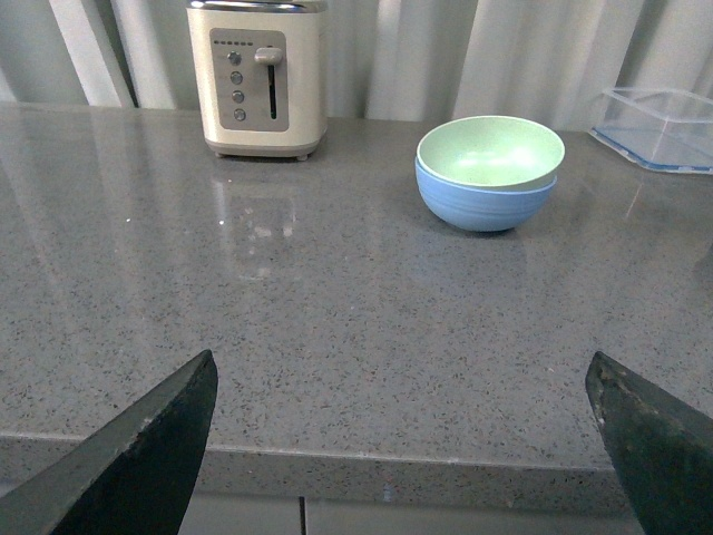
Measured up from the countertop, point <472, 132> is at eight centimetres.
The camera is twenty centimetres above the countertop.
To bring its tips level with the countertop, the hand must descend twelve centimetres.
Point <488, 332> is zero centimetres above the countertop.
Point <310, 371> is zero centimetres above the countertop.
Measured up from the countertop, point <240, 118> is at six centimetres.
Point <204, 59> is thirteen centimetres above the countertop.
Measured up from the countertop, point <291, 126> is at five centimetres.
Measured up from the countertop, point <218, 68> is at twelve centimetres.
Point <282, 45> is fourteen centimetres above the countertop.
